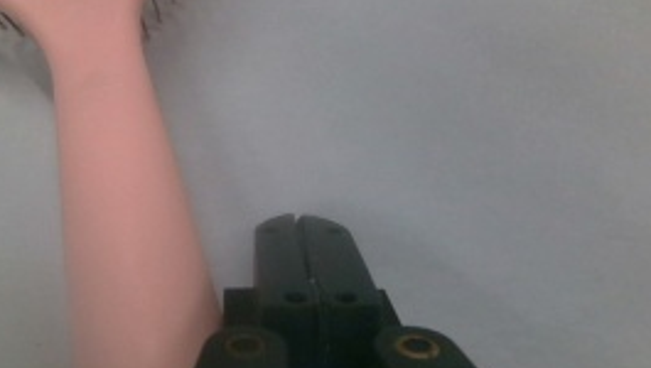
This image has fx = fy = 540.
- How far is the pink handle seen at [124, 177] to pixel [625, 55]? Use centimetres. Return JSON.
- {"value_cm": 12.5}
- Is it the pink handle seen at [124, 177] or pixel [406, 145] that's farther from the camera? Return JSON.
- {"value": "pixel [406, 145]"}
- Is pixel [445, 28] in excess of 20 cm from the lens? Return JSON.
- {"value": false}
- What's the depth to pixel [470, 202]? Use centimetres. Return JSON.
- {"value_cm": 12.8}
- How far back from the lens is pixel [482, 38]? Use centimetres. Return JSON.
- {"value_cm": 14.3}
